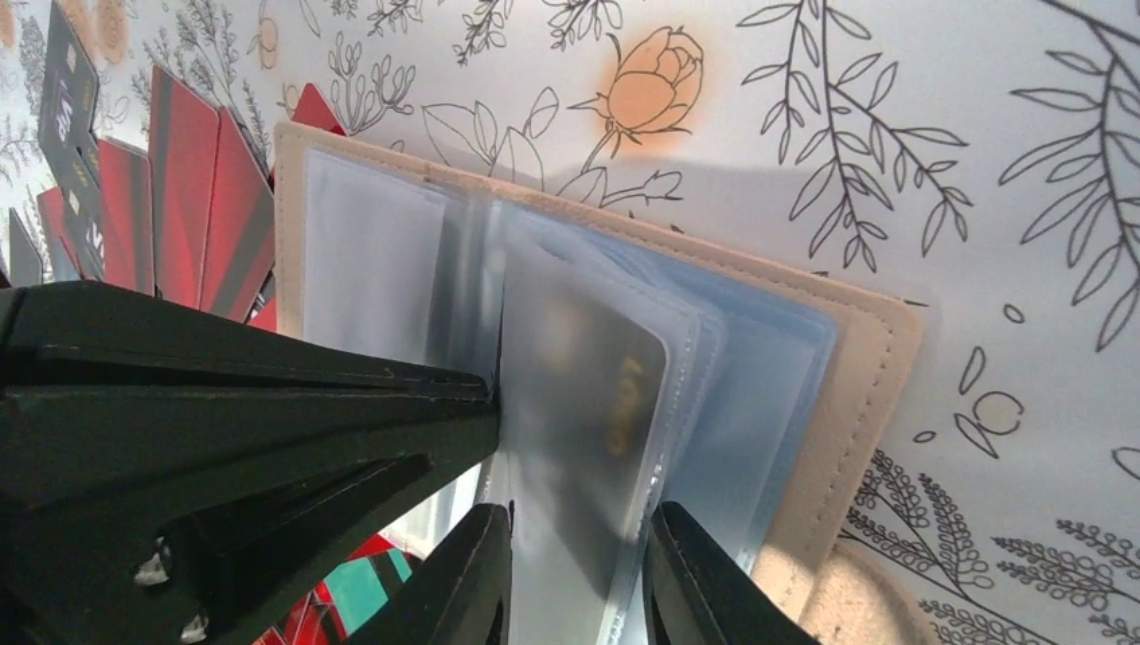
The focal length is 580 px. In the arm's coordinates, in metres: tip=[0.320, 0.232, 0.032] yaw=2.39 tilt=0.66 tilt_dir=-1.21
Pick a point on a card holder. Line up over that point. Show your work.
Card holder: pixel (877, 325)
Going straight down, the gripper lands at: (615, 509)
Offset right in the image ≈ 0.037 m
Offset up in the image ≈ 0.035 m
Image right, in the arm's axes = (cos(yaw), sin(yaw)) = (cos(2.39), sin(2.39)) = (-0.731, 0.683)
Image up, in the arm's axes = (-sin(yaw), cos(yaw)) = (-0.683, -0.731)
Move = offset right × image right + offset up × image up = 0.037 × (-0.731, 0.683) + 0.035 × (-0.683, -0.731) = (-0.051, 0.000) m
New position = tip + move = (0.320, 0.232) + (-0.051, 0.000) = (0.269, 0.232) m
Length of the move = √((-0.051)² + 0.000²) = 0.051 m
Already lined up (within 0.02 m)? 0.051 ≥ 0.02, so no
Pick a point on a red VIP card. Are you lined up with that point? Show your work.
Red VIP card: pixel (183, 117)
Going straight down, the gripper lands at: (615, 509)
Offset right in the image ≈ -0.185 m
Offset up in the image ≈ 0.091 m
Image right, in the arm's axes = (cos(yaw), sin(yaw)) = (cos(2.39), sin(2.39)) = (-0.731, 0.683)
Image up, in the arm's axes = (-sin(yaw), cos(yaw)) = (-0.683, -0.731)
Move = offset right × image right + offset up × image up = -0.185 × (-0.731, 0.683) + 0.091 × (-0.683, -0.731) = (0.073, -0.193) m
New position = tip + move = (0.320, 0.232) + (0.073, -0.193) = (0.393, 0.039) m
Length of the move = √(0.073² + (-0.193)²) = 0.206 m
Lined up (within 0.02 m)? 0.206 ≥ 0.02, so no
